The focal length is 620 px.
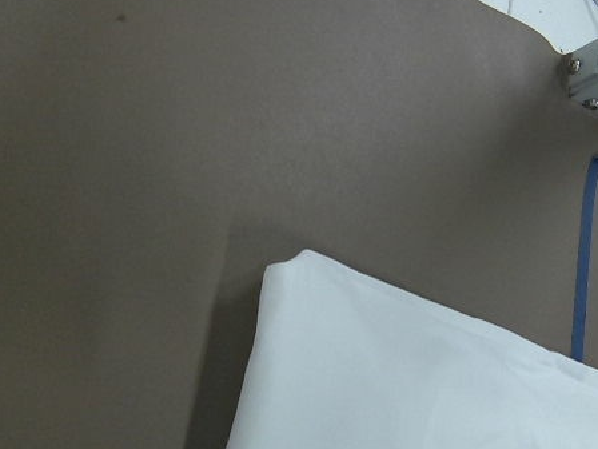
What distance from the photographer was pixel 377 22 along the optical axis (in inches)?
12.63

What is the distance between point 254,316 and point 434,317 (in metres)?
0.093

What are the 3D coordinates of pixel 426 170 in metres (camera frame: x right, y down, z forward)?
(0.065, -0.028, 0.314)

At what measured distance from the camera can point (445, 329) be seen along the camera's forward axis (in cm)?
29.6

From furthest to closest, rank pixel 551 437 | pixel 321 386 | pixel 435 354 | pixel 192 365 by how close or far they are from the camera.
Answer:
pixel 551 437
pixel 435 354
pixel 321 386
pixel 192 365

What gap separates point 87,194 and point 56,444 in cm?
8.8

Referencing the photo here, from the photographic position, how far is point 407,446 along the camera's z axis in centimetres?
27.2

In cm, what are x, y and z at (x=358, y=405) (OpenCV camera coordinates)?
(2.6, 7.8, 26.6)

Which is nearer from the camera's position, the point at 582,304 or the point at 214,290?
the point at 214,290

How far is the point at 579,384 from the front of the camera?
0.330m

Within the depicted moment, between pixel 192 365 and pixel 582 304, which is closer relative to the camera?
pixel 192 365

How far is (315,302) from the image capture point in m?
0.265

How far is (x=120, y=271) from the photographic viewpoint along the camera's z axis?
0.770 ft

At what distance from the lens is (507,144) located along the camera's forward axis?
13.58 inches

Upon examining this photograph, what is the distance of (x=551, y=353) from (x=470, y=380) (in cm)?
6.0

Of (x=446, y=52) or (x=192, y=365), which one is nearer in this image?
(x=192, y=365)

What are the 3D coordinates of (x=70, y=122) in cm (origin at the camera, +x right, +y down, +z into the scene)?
(-8.5, -3.8, 23.9)

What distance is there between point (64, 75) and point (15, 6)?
3.1 cm

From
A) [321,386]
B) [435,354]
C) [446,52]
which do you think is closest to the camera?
[321,386]

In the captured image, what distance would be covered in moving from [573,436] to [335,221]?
6.89 inches

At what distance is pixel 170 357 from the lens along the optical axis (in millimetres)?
236

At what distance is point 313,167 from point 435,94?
9.1 cm

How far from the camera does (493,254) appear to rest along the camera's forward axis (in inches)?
12.67
